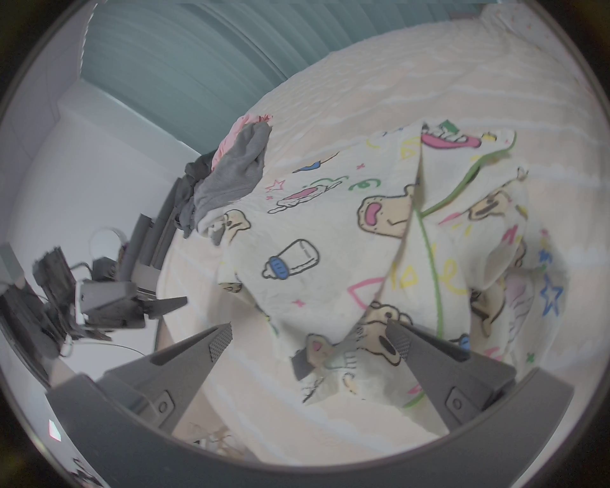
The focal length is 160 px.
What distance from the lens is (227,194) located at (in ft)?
1.000

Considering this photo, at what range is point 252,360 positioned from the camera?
0.165 metres

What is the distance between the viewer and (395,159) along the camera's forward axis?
10.0cm

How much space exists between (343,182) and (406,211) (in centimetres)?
5.7

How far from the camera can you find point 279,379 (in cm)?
13.7

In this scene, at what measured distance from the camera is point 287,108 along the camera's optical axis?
446 mm

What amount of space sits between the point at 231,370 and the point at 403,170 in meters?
0.285

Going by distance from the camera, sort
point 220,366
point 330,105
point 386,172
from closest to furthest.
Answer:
point 386,172
point 220,366
point 330,105

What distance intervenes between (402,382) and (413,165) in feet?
0.458

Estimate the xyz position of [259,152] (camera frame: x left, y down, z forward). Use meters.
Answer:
(0.112, -0.228, 0.365)

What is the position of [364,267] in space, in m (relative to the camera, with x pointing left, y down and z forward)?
(-0.033, 0.012, 0.087)

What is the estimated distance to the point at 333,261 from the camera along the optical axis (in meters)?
0.096

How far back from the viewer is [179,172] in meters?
1.768

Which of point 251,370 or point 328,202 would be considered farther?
point 251,370

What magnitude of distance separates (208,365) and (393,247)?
0.112 meters

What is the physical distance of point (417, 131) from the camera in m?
0.091

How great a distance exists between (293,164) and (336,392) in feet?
0.999

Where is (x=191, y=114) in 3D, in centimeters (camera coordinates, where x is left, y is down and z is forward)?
(124.9, -143.5, 128.1)

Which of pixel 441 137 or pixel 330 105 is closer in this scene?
pixel 441 137

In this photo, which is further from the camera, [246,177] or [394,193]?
[246,177]

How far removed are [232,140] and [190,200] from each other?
26.3cm

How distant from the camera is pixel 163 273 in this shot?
2.114ft

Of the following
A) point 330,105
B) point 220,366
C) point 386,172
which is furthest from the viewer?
point 330,105
